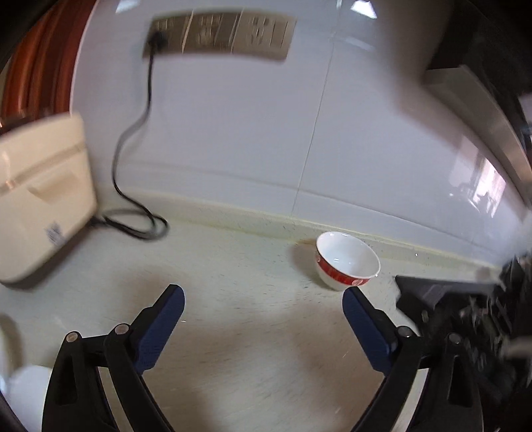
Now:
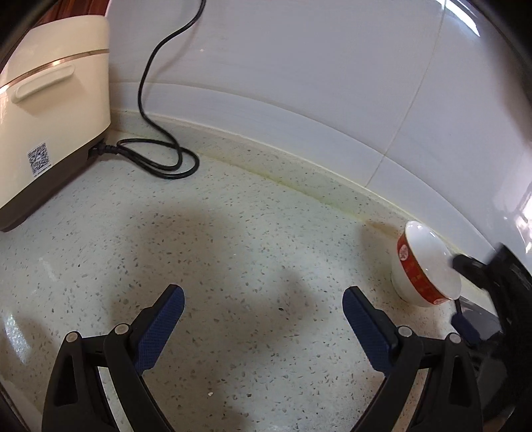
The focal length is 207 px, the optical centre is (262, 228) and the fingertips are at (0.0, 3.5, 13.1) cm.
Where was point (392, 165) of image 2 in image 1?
[306, 195]
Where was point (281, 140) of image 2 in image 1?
[222, 197]
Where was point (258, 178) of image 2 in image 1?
[211, 228]
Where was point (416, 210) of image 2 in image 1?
[334, 221]
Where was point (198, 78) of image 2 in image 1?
[155, 160]
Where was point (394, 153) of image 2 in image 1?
[305, 186]
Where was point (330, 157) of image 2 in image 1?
[258, 202]
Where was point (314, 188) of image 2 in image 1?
[251, 227]
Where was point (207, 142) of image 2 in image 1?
[170, 207]
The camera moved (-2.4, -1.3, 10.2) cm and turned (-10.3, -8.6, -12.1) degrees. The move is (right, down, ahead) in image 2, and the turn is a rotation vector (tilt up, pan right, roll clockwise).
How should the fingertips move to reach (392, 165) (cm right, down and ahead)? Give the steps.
In image 1: (306, 195)
Lens distortion: too large to triangulate
Depth ≈ 22.0 cm
Right of the camera ≈ 16.9 cm
Down from the camera ≈ -8.3 cm
Offset = (right, down, depth) - fingertips = (16.9, -8.3, 22.0) - (0.0, 3.5, 13.1) = (16.9, -11.8, 8.9) cm
Between the fingers? no
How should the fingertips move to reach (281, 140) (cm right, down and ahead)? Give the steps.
In image 1: (222, 197)
Lens distortion: too large to triangulate
Depth ≈ 24.7 cm
Right of the camera ≈ 2.5 cm
Down from the camera ≈ -11.4 cm
Offset = (right, down, depth) - fingertips = (2.5, -11.4, 24.7) - (0.0, 3.5, 13.1) = (2.5, -14.9, 11.6) cm
Between the fingers? no
